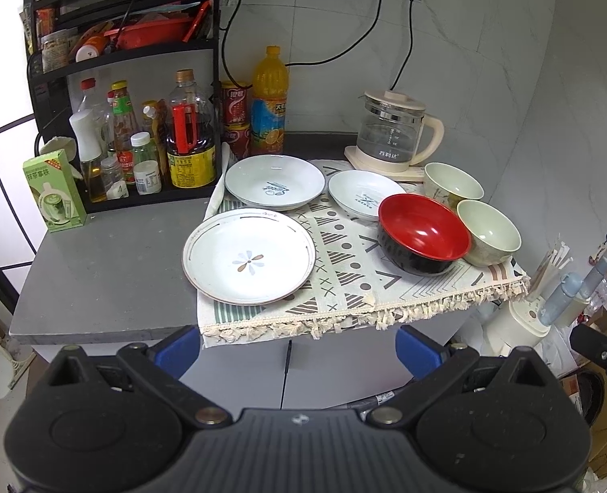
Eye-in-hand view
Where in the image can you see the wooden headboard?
no wooden headboard in view
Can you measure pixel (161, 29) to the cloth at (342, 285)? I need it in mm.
529
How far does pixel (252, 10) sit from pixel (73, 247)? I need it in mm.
617
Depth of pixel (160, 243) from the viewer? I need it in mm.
477
